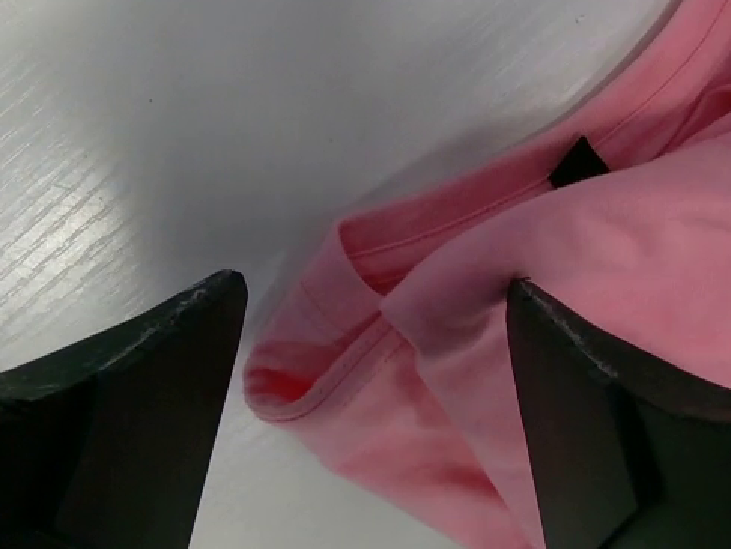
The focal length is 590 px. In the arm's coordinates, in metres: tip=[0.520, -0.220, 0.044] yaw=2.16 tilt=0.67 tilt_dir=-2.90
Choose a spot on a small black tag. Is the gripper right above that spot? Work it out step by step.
Small black tag: at (581, 164)
Going straight down, the gripper lands at: (365, 280)
Offset right in the picture ~ 0.065 m
Offset up in the picture ~ 0.027 m
Picture right, in the arm's axes = (cos(yaw), sin(yaw)) = (cos(2.16), sin(2.16)) = (-0.556, 0.831)
Picture up, in the arm's axes = (-sin(yaw), cos(yaw)) = (-0.831, -0.556)
Move = offset right * picture right + offset up * picture up = 0.065 * (-0.556, 0.831) + 0.027 * (-0.831, -0.556) = (-0.059, 0.039) m
Goal = tip + move = (0.520, -0.220) + (-0.059, 0.039) = (0.461, -0.181) m
Distance to move = sqrt((-0.059)**2 + 0.039**2) = 0.071 m
Lined up (within 0.02 m)? 0.071 >= 0.02, so no
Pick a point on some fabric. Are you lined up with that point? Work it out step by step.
Fabric: at (721, 247)
Going straight down, the gripper lands at: (365, 280)
Offset right in the picture ~ 0.095 m
Offset up in the picture ~ 0.007 m
Picture right, in the arm's axes = (cos(yaw), sin(yaw)) = (cos(2.16), sin(2.16)) = (-0.556, 0.831)
Picture up, in the arm's axes = (-sin(yaw), cos(yaw)) = (-0.831, -0.556)
Move = offset right * picture right + offset up * picture up = 0.095 * (-0.556, 0.831) + 0.007 * (-0.831, -0.556) = (-0.059, 0.075) m
Goal = tip + move = (0.520, -0.220) + (-0.059, 0.075) = (0.461, -0.145) m
Distance to move = sqrt((-0.059)**2 + 0.075**2) = 0.095 m
Lined up (within 0.02 m)? 0.095 >= 0.02, so no
